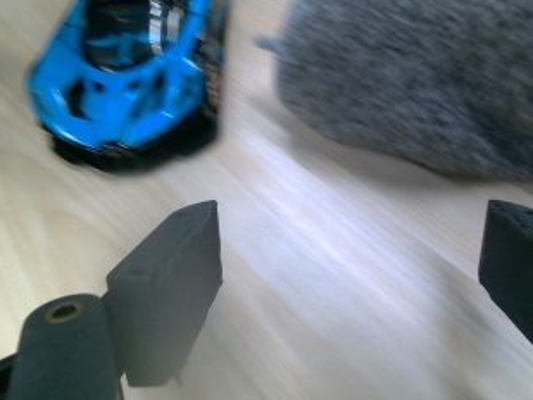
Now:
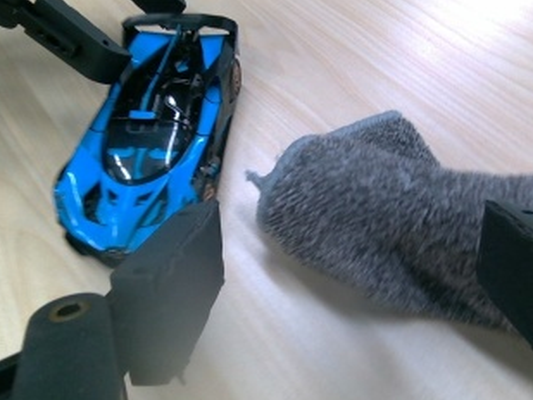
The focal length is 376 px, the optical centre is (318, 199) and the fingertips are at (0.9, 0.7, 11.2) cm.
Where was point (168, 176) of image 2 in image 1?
[163, 60]
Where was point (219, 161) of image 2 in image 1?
[221, 46]
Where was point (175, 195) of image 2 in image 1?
[173, 76]
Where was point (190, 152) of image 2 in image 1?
[185, 33]
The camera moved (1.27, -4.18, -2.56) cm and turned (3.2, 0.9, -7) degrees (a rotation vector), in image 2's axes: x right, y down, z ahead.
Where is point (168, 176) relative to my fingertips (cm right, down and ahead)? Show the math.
Same point in image 1: (163, 60)
Lens distortion: small
Without the rotation = (163, 60) rotated by (-3.2, -0.9, 7) degrees = (176, 65)
Disparity in y = 65 − 176 = -111 px
Pixels from centre = 65 − 199 = -134 px
Depth = (focal length × move down − pixels from centre × move ahead) / disparity = (376 × (-4.18) − (-134) × (-2.56)) / (-111) = (-1571.68 − 343.04) / (-111) = -1914.72 / (-111) = 17.2 cm
Right of the camera = (x − centre x) × depth / focal length = (168 − 318) × 17.2 / 376 = -6.9 cm
Down from the camera = (y − centre y) × depth / focal length = (176 − 199) × 17.2 / 376 = -1.1 cm
Offset = (right, down, depth) − fingertips = (-6.9, -1.1, 17.2) − (0.9, 0.7, 11.2) = (-7.8, -1.8, 6.0) cm
Between the fingers? no
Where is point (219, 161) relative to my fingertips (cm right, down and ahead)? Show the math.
Same point in image 1: (221, 46)
Lens distortion: small
Without the rotation = (221, 46) rotated by (-3.2, -0.9, 7) degrees = (235, 59)
Disparity in y = 59 − 161 = -102 px
Pixels from centre = 59 − 199 = -140 px
Depth = (focal length × move down − pixels from centre × move ahead) / disparity = (376 × (-4.18) − (-140) × (-2.56)) / (-102) = (-1571.68 − 358.4) / (-102) = -1930.08 / (-102) = 18.9 cm
Right of the camera = (x − centre x) × depth / focal length = (219 − 318) × 18.9 / 376 = -5.0 cm
Down from the camera = (y − centre y) × depth / focal length = (161 − 199) × 18.9 / 376 = -1.9 cm
Offset = (right, down, depth) − fingertips = (-5.0, -1.9, 18.9) − (0.9, 0.7, 11.2) = (-5.9, -2.6, 7.7) cm
Between the fingers? no
